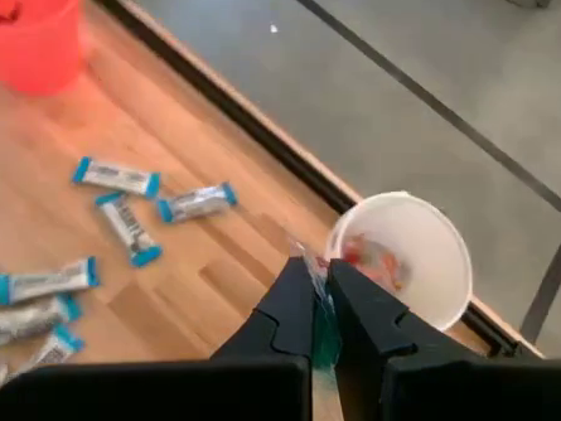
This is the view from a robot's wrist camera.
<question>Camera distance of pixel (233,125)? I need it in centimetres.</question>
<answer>56.7</answer>
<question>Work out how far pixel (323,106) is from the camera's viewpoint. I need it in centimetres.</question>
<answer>175.3</answer>
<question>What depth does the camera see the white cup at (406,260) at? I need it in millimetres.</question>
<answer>464</answer>
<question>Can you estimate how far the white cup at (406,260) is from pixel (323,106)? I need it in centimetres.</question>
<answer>138.5</answer>
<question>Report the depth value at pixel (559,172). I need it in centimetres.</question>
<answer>191.4</answer>
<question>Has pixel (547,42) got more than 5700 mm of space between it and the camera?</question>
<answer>no</answer>
